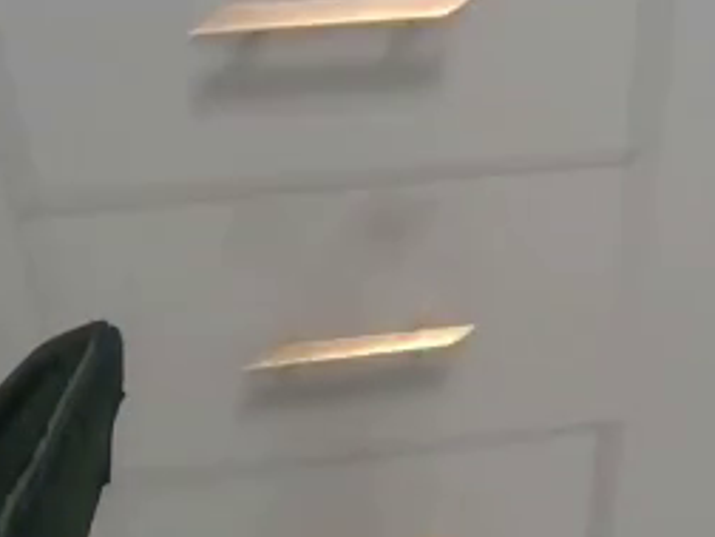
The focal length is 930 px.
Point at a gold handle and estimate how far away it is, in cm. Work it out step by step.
Pixel: (367, 9)
Edge pixels: (201, 20), (468, 4)
Apparent span = sqrt((468 - 201)**2 + (20 - 4)**2) = 267 px
Physical span ~ 16.6 cm
Distance = focal length * physical span / apparent span = 930 * 16.6 / 267 = 57.8 cm
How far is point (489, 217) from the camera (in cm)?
67.4
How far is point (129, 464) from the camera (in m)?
0.740
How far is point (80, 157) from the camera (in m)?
0.596
